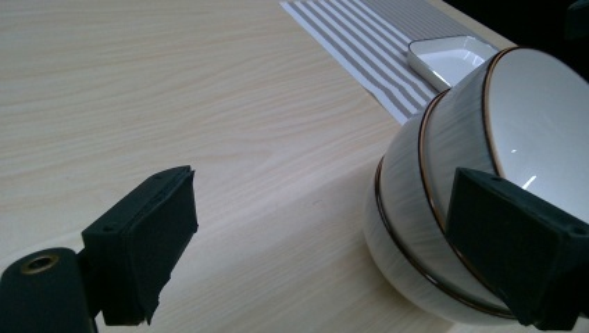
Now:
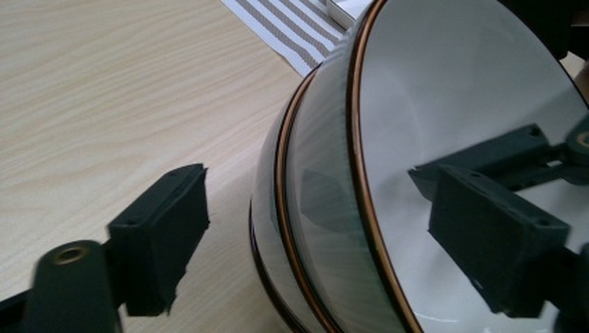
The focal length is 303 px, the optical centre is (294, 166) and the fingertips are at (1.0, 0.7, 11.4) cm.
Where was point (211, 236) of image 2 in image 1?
[318, 216]
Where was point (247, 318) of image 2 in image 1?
[348, 276]
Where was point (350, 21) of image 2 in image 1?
[428, 70]
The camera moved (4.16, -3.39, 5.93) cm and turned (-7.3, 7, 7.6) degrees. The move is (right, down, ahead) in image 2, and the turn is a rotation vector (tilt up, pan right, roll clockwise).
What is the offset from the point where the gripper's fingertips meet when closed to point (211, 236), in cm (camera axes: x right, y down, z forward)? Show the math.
Same point in image 1: (318, 216)
Lens distortion: small
With the camera's turn undone = (318, 216) rotated by (7.3, -7, -7.6) degrees = (285, 176)
Parallax in x = 285 - 211 = 74 px
Pixels from centre = 285 - 294 = -9 px
Depth = (focal length * move right - pixels from centre * move ahead) / parallax = (303 * 4.16 - (-9) * 5.93) / 74 = (1260.48 - (-53.37)) / 74 = 1313.85 / 74 = 17.8 cm
Right of the camera = (x - centre x) * depth / focal length = (211 - 294) * 17.8 / 303 = -4.9 cm
Down from the camera = (y - centre y) * depth / focal length = (236 - 166) * 17.8 / 303 = 4.1 cm
From the fingertips = (right, down, depth) - fingertips = (-4.9, 4.1, 17.8) - (1.0, 0.7, 11.4) = (-5.9, 3.4, 6.4) cm
Is that point where the fingertips would close? no
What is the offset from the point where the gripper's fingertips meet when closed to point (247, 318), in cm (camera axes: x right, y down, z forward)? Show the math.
Same point in image 1: (348, 276)
Lens distortion: small
With the camera's turn undone = (348, 276) rotated by (7.3, -7, -7.6) degrees = (320, 227)
Parallax in y = 227 - 318 = -91 px
Pixels from centre = 227 - 166 = 61 px
Depth = (focal length * move down - pixels from centre * move ahead) / parallax = (303 * (-3.39) - 61 * 5.93) / (-91) = (-1027.17 - 361.73) / (-91) = -1388.9 / (-91) = 15.3 cm
Right of the camera = (x - centre x) * depth / focal length = (247 - 294) * 15.3 / 303 = -2.4 cm
Down from the camera = (y - centre y) * depth / focal length = (318 - 166) * 15.3 / 303 = 7.7 cm
From the fingertips = (right, down, depth) - fingertips = (-2.4, 7.7, 15.3) - (1.0, 0.7, 11.4) = (-3.4, 7.0, 3.9) cm
Is that point where the fingertips would close? no
